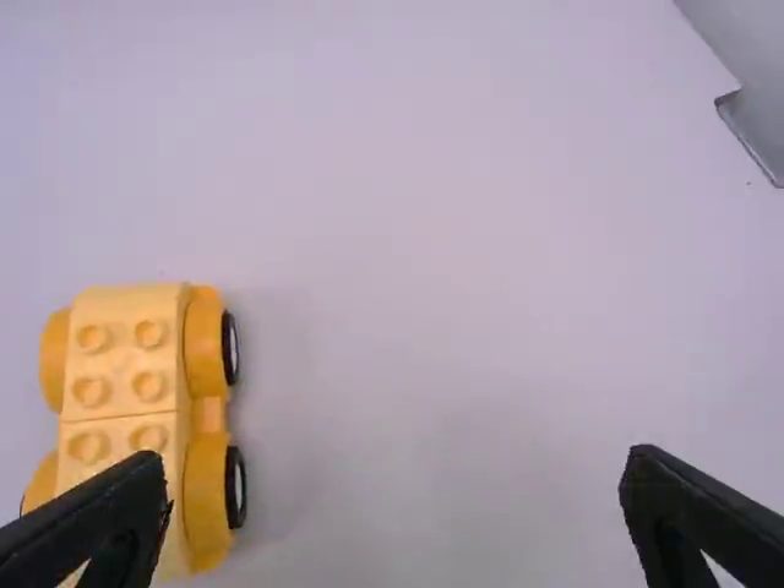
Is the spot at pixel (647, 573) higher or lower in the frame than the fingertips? In the frame, the spot at pixel (647, 573) appears lower than the fingertips.
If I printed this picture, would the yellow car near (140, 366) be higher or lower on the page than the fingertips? In the picture, the yellow car near (140, 366) appears higher than the fingertips.
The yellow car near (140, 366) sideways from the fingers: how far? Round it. Looks like 8 centimeters left.
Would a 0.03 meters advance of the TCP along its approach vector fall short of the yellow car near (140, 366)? Yep.
